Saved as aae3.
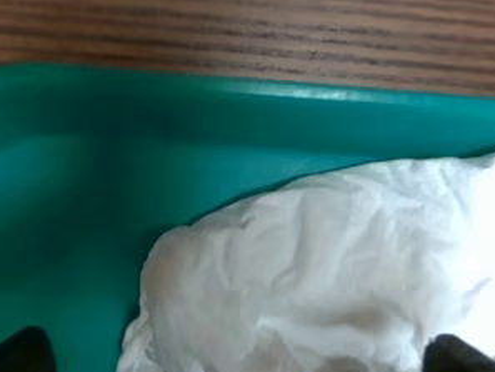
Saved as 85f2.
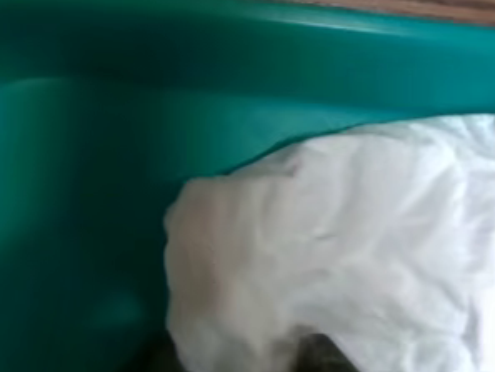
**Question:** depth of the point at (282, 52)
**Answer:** 89 millimetres

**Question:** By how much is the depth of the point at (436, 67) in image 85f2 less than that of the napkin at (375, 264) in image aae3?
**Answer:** 22 millimetres

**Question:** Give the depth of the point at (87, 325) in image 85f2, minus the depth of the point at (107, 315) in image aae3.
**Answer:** -24 millimetres

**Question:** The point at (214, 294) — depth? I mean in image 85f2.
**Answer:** 92 millimetres

